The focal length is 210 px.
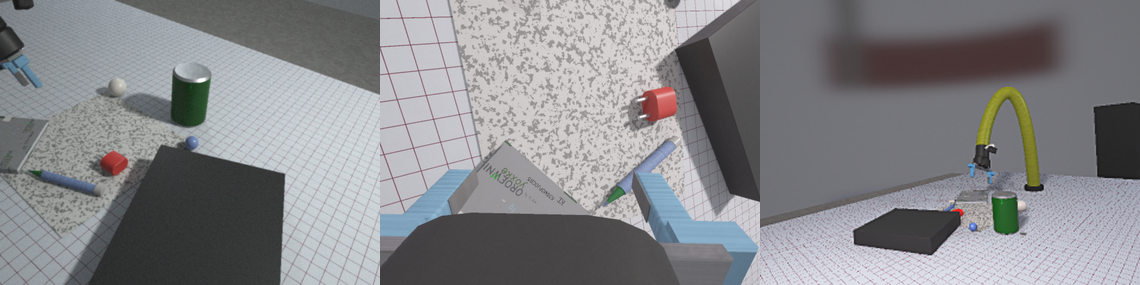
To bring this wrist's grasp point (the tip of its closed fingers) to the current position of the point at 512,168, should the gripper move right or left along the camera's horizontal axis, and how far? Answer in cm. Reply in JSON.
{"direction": "left", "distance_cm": 4.3}

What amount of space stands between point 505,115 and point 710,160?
1.004ft

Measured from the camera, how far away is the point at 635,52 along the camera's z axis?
0.820 feet

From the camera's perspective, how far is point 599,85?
23.4 cm

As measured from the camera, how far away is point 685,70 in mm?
280

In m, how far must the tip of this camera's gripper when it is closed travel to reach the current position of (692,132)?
0.263

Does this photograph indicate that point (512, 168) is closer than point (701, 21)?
Yes

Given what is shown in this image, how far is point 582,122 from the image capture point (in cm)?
23.0

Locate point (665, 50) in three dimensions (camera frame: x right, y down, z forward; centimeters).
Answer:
(12.0, -11.6, 26.9)

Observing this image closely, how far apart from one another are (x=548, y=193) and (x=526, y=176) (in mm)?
29

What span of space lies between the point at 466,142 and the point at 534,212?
8.9cm

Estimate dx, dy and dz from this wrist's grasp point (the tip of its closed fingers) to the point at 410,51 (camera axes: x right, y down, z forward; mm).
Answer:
(-115, -90, 49)

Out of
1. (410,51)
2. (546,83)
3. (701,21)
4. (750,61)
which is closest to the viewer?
(410,51)

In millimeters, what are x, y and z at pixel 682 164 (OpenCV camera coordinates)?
(157, 31, 299)

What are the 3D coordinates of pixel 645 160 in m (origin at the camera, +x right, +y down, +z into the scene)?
(0.093, 0.022, 0.265)

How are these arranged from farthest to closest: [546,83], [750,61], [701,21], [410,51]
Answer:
[701,21]
[750,61]
[546,83]
[410,51]

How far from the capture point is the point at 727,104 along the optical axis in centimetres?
26.3

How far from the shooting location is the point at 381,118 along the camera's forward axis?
16.2 centimetres

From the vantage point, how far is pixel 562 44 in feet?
0.700

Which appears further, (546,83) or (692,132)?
(692,132)

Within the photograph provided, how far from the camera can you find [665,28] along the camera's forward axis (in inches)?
10.46

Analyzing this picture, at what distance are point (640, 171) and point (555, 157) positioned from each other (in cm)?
10.5

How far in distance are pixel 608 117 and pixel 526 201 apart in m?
0.126

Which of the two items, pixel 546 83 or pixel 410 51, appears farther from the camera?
pixel 546 83

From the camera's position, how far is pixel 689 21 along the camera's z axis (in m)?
0.283

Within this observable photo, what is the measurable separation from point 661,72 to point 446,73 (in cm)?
23.7
